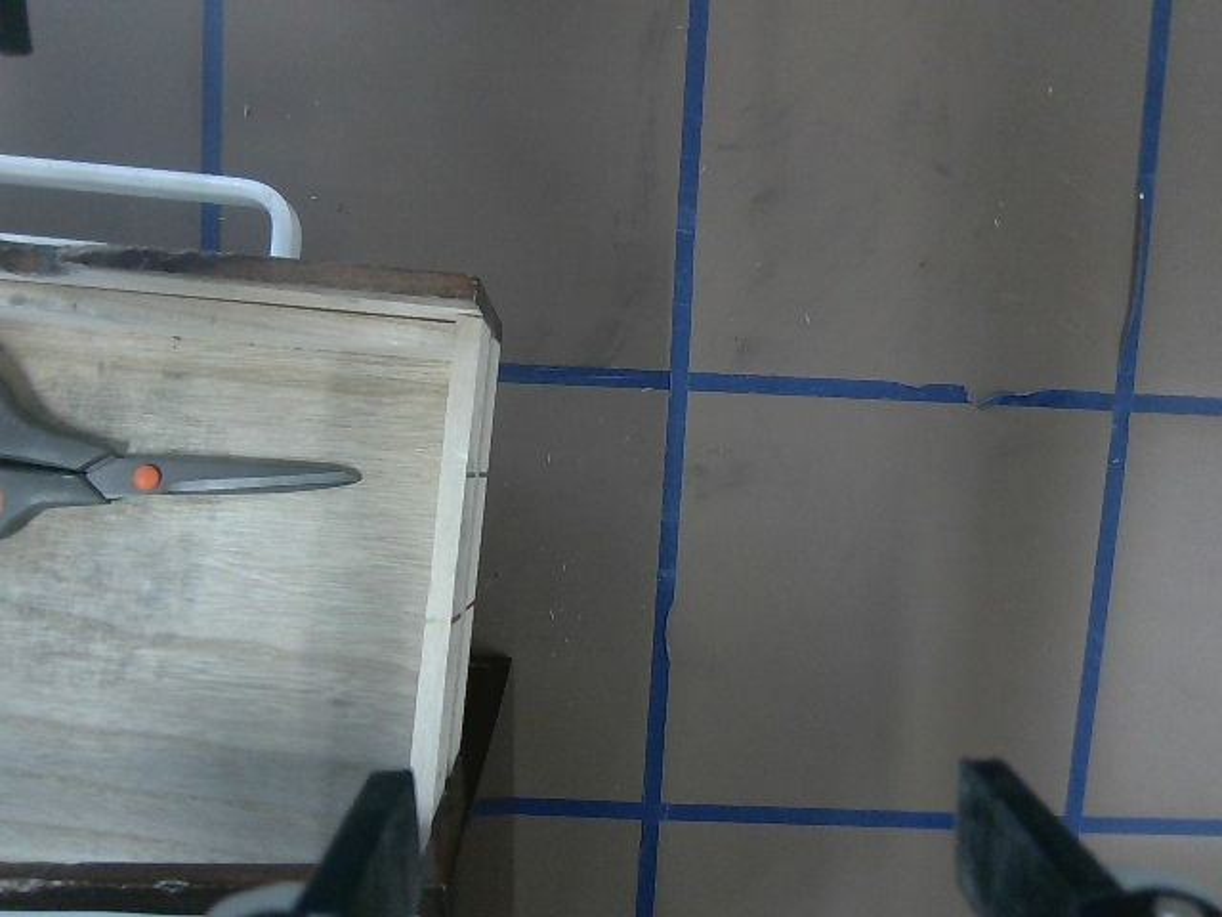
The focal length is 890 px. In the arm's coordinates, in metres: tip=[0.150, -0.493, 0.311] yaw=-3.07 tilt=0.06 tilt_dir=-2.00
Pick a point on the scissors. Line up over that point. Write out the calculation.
Scissors: at (52, 469)
Going straight down, the gripper lands at: (626, 538)
Error right in the picture: about -0.229 m
Error up in the picture: about 0.050 m
Picture right, in the arm's axes = (cos(yaw), sin(yaw)) = (cos(-3.07), sin(-3.07)) = (-0.997, -0.072)
Picture up, in the arm's axes = (-sin(yaw), cos(yaw)) = (0.072, -0.997)
Move = error right * picture right + error up * picture up = -0.229 * (-0.997, -0.072) + 0.050 * (0.072, -0.997) = (0.232, -0.033) m
New position = tip + move = (0.150, -0.493) + (0.232, -0.033) = (0.382, -0.526) m
Length of the move = sqrt(0.232^2 + (-0.033)^2) = 0.234 m
Lined up before moving (within 0.02 m)? 0.234 >= 0.02, so no
